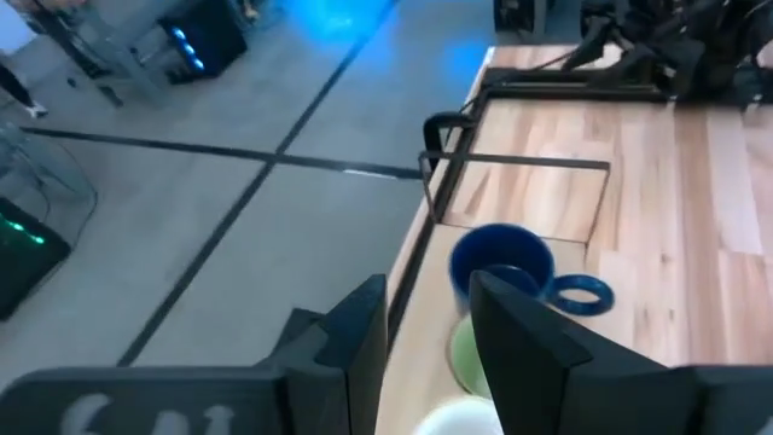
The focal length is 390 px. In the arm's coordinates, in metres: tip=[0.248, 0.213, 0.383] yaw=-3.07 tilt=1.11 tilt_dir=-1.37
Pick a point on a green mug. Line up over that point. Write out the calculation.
Green mug: at (464, 353)
Where the gripper would land: below the image
Offset right in the image: about -0.008 m
Offset up in the image: about 0.087 m
Image right, in the arm's axes = (cos(yaw), sin(yaw)) = (cos(-3.07), sin(-3.07)) = (-0.997, -0.072)
Image up, in the arm's axes = (-sin(yaw), cos(yaw)) = (0.072, -0.997)
Move = offset right * image right + offset up * image up = -0.008 * (-0.997, -0.072) + 0.087 * (0.072, -0.997) = (0.014, -0.086) m
New position = tip + move = (0.248, 0.213) + (0.014, -0.086) = (0.262, 0.127) m
Length of the move = sqrt(0.014^2 + (-0.086)^2) = 0.087 m
Lined up before moving (within 0.02 m)? 0.087 >= 0.02, so no
